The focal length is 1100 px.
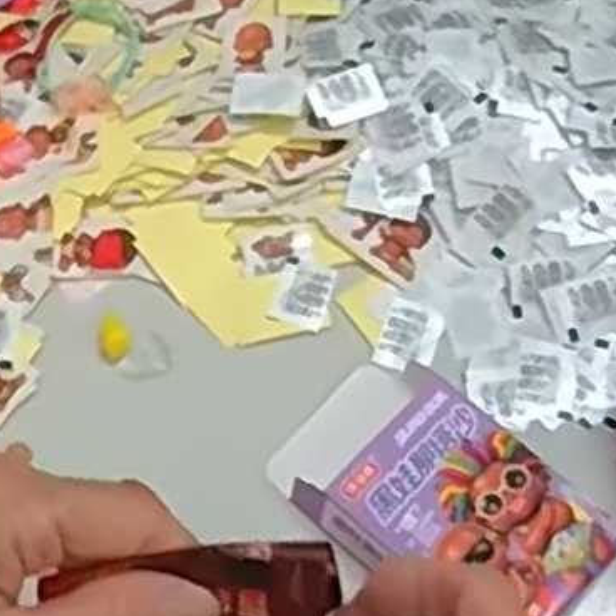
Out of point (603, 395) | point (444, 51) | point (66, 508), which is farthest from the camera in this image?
point (444, 51)

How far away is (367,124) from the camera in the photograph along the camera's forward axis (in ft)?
1.611

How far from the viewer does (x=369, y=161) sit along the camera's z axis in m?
0.487

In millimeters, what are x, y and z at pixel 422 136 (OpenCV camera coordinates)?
(51, -76, 487)

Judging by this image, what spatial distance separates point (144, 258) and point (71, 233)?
3.5cm

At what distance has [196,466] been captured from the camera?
0.438 metres

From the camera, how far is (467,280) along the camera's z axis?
470 millimetres

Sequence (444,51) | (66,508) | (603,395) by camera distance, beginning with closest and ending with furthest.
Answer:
(66,508) → (603,395) → (444,51)

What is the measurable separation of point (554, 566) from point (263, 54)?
0.265 m

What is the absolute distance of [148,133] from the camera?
19.46 inches

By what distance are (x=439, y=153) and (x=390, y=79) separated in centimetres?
4.2

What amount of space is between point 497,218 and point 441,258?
0.029 meters

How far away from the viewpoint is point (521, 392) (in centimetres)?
44.7

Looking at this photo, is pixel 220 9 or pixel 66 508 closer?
pixel 66 508

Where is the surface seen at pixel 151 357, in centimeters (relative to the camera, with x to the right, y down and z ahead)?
(-6.5, 2.1, 45.6)

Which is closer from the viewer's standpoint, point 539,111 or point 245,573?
point 245,573

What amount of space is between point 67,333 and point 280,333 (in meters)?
0.090

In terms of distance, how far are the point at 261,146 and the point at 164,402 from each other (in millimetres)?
124

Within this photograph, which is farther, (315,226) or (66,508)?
(315,226)

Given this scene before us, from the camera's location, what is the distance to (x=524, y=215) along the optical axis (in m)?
0.469

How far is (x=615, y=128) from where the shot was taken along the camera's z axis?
47.0 centimetres

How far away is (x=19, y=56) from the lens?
20.49 inches

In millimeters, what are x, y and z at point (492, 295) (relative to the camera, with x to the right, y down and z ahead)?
(78, -5, 465)
